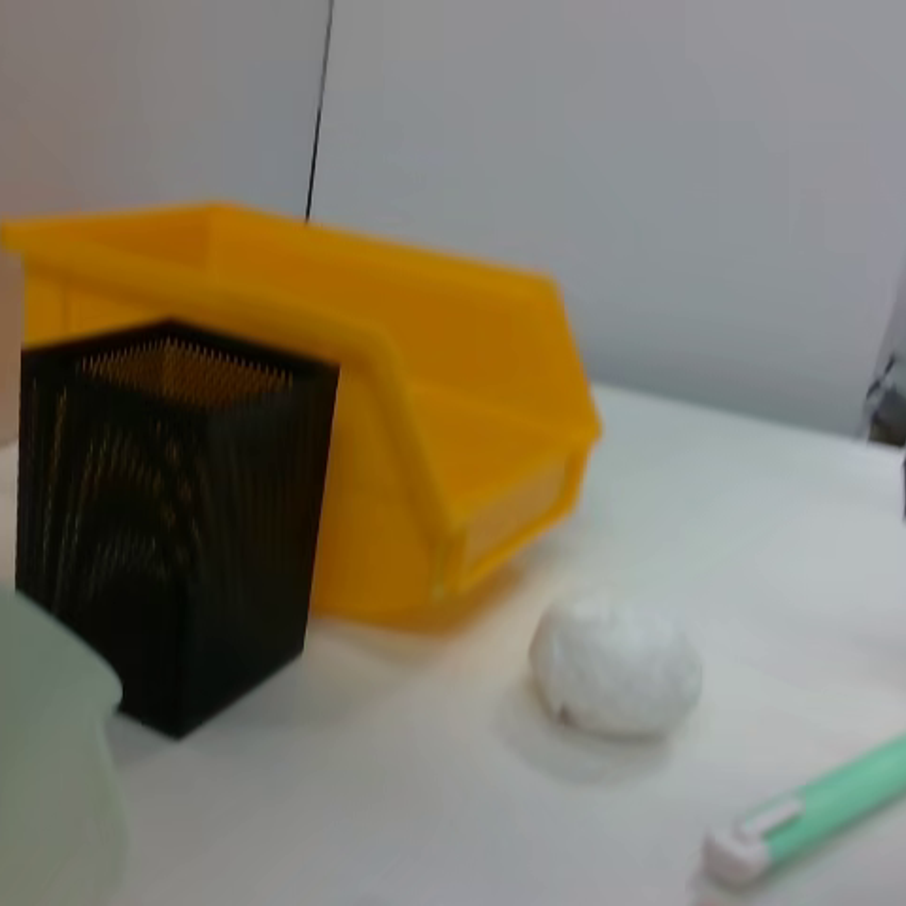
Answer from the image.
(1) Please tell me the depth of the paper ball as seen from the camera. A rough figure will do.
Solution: 36 centimetres.
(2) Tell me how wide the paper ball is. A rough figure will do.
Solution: 5 centimetres.
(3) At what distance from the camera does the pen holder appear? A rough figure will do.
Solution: 33 centimetres.
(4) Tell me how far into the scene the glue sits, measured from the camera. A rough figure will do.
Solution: 33 centimetres.
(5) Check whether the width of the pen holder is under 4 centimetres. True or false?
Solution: False.
